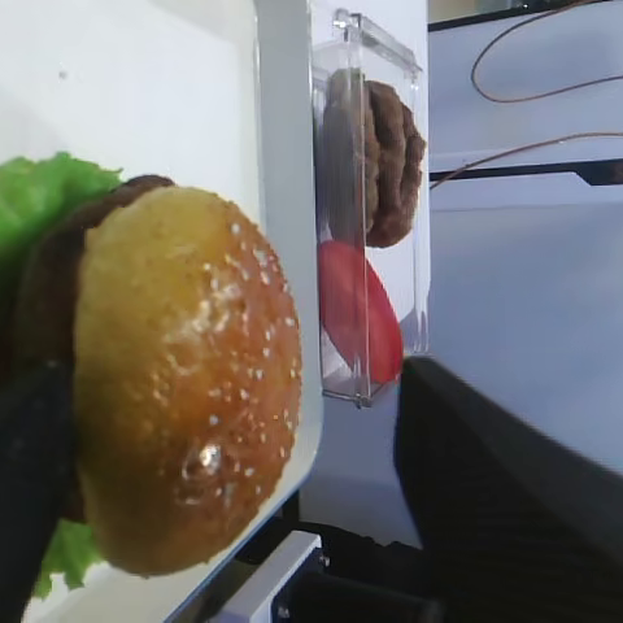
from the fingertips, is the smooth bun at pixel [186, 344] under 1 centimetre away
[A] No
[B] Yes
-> [A]
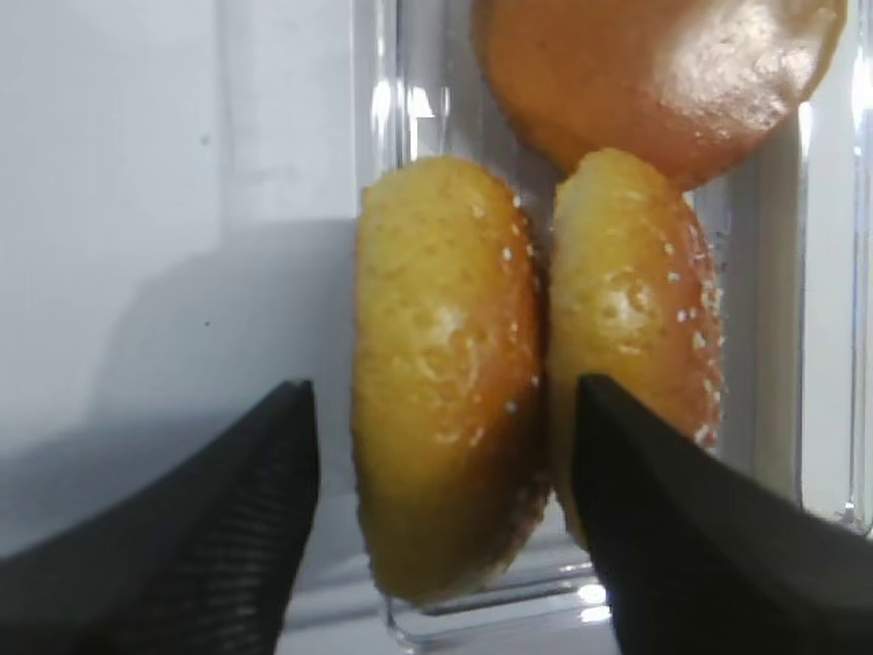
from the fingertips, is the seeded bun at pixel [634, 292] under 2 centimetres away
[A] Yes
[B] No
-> [B]
